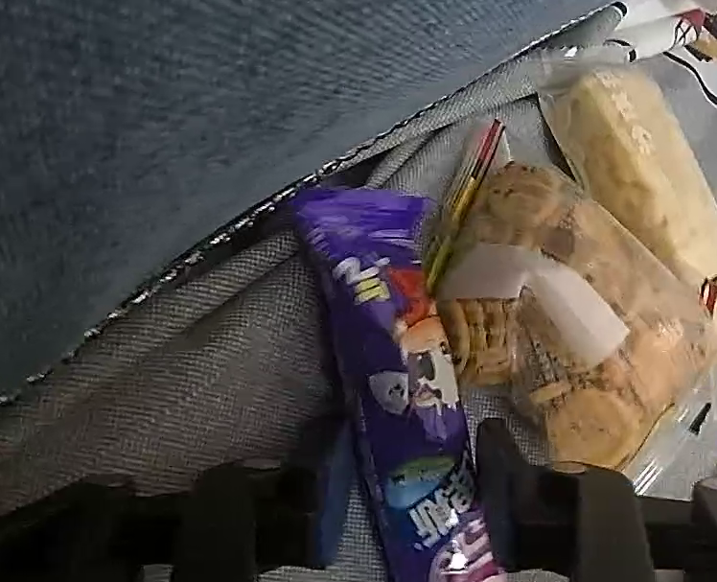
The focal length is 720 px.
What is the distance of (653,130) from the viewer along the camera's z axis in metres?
0.23

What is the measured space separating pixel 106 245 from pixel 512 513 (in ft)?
0.23

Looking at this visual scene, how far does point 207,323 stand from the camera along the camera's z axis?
16.2cm

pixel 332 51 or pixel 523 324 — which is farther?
pixel 523 324

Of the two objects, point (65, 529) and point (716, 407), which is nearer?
point (65, 529)

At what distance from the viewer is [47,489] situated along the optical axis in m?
0.14

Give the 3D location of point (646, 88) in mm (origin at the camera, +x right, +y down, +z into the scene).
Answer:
(102, -72, 233)

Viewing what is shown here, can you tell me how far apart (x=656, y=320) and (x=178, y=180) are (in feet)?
0.46

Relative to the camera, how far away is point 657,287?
0.573ft

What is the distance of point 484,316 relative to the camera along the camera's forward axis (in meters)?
0.18

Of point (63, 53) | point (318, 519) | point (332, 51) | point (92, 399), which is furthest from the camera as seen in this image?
point (92, 399)

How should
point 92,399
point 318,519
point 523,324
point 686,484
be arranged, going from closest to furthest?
point 318,519, point 92,399, point 523,324, point 686,484

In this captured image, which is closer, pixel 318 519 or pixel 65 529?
pixel 65 529

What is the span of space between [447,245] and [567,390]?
2.13 inches

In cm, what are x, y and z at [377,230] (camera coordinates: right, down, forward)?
(0.4, -1.5, 17.3)

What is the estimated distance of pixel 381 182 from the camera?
0.20 metres

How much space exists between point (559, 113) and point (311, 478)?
0.544 ft

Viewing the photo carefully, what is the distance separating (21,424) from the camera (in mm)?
134

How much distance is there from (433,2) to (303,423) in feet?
0.38

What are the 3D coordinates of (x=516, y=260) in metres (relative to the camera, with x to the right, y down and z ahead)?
(0.039, -0.008, 0.175)

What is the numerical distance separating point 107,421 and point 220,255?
4.7 centimetres

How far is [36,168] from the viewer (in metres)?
0.05

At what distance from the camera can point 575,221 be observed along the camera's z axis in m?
0.18
